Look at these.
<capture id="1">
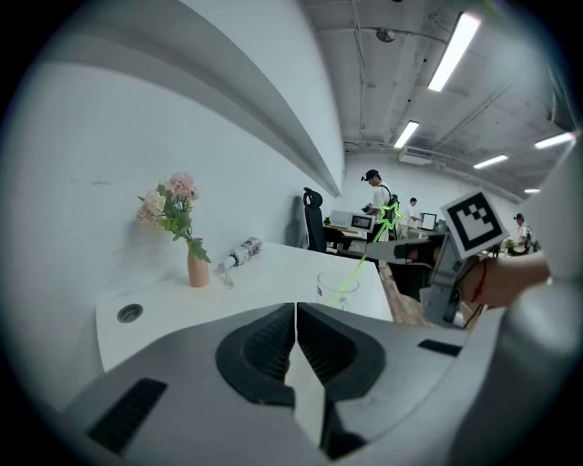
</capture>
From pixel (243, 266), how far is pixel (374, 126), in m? About 4.29 meters, straight-line.
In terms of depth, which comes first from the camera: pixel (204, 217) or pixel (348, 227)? Pixel (204, 217), I think.
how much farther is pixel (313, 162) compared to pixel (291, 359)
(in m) I'd say 1.26 meters.
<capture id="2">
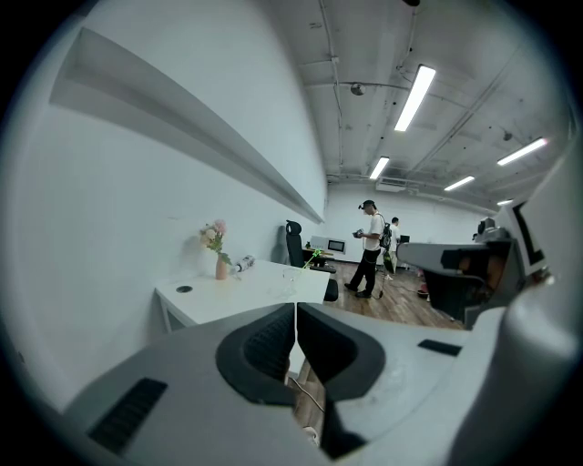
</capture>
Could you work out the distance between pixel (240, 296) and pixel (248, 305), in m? Around 0.08 meters.
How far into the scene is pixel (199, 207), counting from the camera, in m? Roughly 0.61 meters from the viewpoint.
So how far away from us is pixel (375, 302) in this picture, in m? Looks like 1.95 meters.
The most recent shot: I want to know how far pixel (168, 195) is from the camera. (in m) I'd say 0.44 meters.
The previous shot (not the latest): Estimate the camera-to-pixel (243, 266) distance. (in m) That's 0.49 meters.
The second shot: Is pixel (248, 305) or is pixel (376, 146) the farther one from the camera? Pixel (376, 146), it's more distant.
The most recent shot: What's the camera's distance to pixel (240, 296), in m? 0.51 meters.
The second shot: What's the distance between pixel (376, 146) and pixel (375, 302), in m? Close to 3.61 meters.
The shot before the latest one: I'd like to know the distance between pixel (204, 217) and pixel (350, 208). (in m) Just about 4.74 meters.
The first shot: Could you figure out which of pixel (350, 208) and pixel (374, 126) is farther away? Pixel (350, 208) sits farther back.
